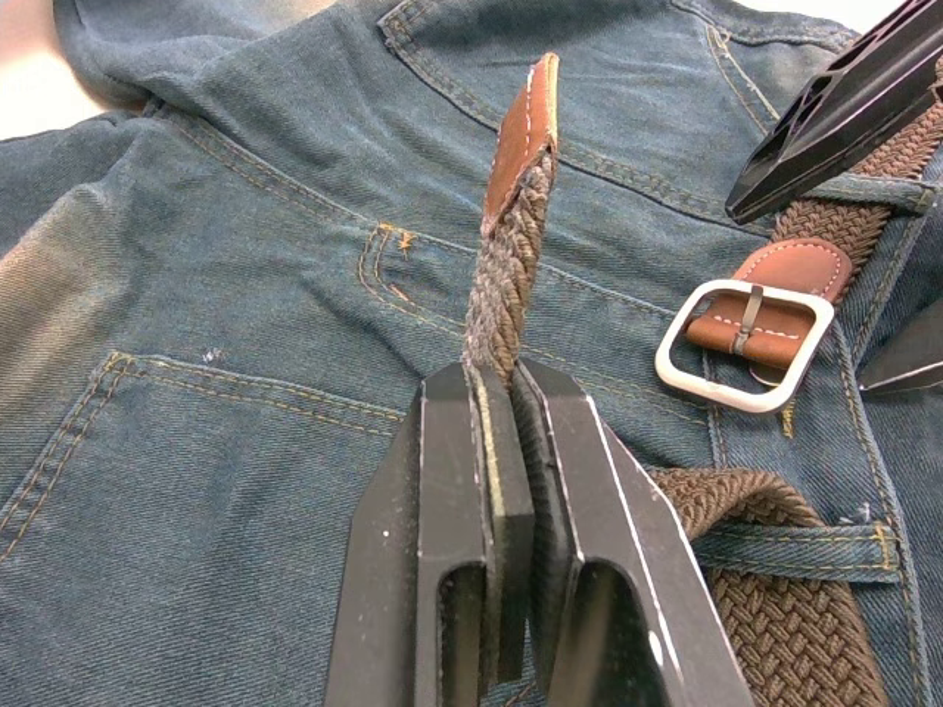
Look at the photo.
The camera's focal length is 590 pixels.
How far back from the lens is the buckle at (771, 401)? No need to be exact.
0.17 m

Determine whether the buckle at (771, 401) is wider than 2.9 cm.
Yep

